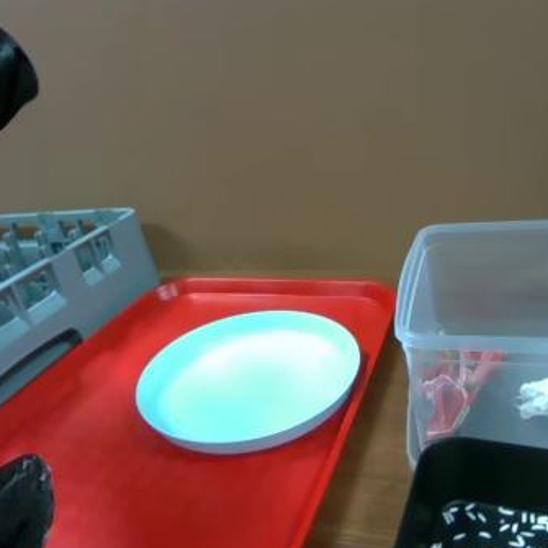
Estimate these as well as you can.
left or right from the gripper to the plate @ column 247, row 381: left
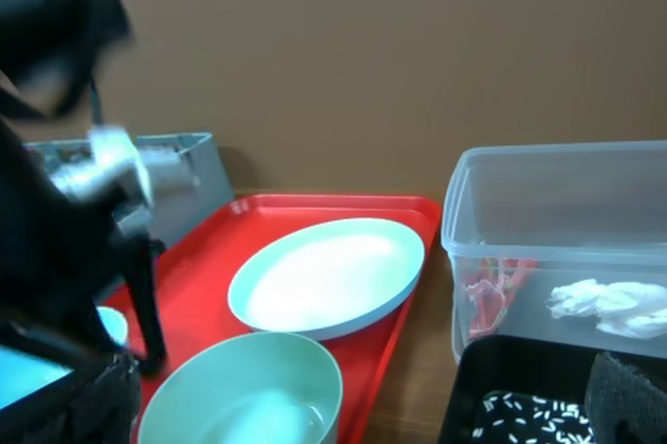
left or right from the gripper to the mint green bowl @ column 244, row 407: left
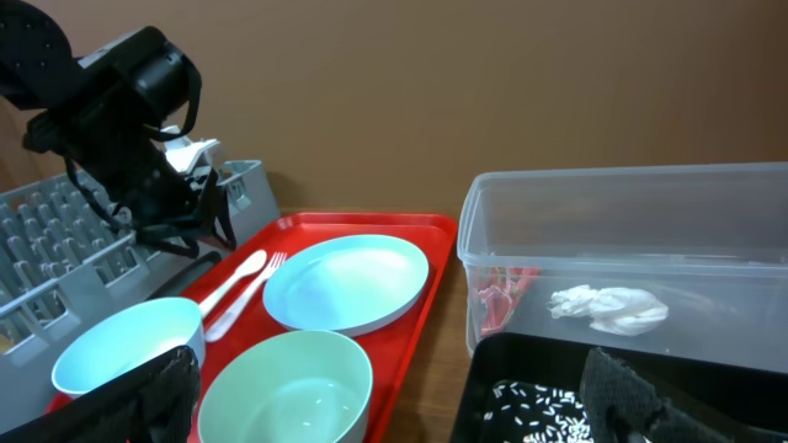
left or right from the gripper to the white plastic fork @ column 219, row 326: left
